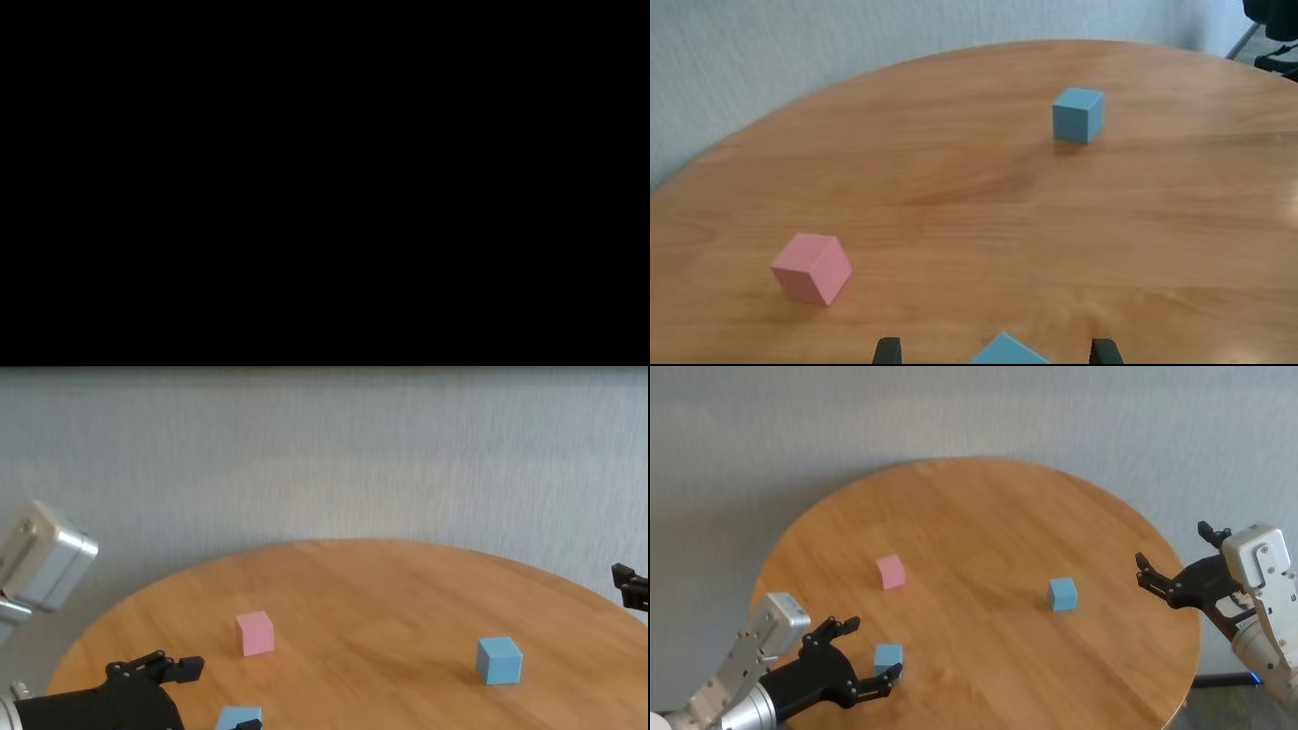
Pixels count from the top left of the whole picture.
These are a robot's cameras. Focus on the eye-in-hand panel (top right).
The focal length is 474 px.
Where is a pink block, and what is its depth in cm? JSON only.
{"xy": [811, 268], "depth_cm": 26.9}
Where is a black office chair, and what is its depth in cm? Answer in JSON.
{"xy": [1297, 0], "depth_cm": 131.8}
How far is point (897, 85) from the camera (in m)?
0.525
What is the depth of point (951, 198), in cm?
34.8
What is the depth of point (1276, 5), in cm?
135.6
